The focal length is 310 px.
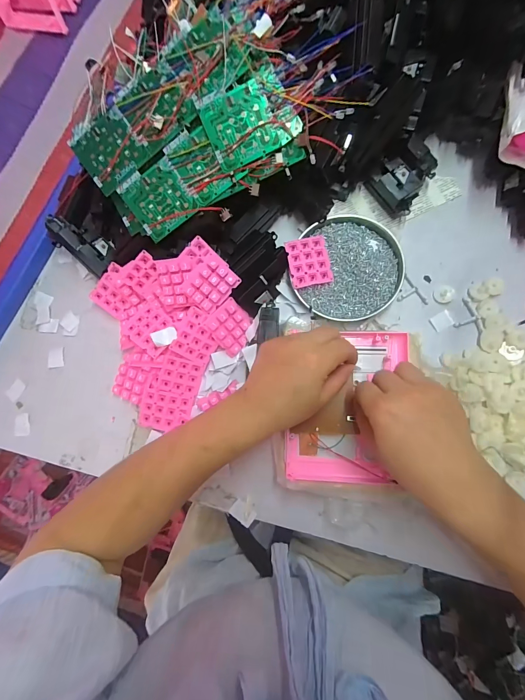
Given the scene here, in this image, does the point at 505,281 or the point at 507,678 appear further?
the point at 507,678

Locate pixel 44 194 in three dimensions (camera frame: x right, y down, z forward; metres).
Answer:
(-0.315, -0.225, 0.453)

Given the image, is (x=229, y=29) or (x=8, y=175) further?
(x=8, y=175)

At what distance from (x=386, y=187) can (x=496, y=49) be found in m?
0.17

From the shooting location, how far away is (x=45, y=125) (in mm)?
480

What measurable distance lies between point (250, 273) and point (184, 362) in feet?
0.46

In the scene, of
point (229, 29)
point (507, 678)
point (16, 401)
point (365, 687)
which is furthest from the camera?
point (507, 678)

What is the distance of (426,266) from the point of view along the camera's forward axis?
1.318 feet

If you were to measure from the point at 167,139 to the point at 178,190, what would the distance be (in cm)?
5.3

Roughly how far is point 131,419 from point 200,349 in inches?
5.13

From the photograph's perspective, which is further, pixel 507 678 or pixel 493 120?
pixel 507 678

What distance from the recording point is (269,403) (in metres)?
0.29

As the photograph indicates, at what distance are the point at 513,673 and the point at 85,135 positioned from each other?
0.98m

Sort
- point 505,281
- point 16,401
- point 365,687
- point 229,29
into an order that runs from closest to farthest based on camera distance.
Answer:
1. point 365,687
2. point 229,29
3. point 505,281
4. point 16,401

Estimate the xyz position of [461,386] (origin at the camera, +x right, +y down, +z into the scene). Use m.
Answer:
(0.231, 0.043, 0.365)

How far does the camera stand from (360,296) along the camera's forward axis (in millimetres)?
391

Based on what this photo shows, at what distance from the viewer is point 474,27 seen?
0.34 m

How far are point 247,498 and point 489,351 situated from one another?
335 millimetres

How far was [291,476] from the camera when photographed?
1.140 ft

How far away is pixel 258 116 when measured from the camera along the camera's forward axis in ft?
1.12

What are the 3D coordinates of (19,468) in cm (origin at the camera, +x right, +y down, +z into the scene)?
(-82.7, 40.3, 107.1)

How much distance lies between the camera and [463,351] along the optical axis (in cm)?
37.6

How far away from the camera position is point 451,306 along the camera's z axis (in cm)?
39.0
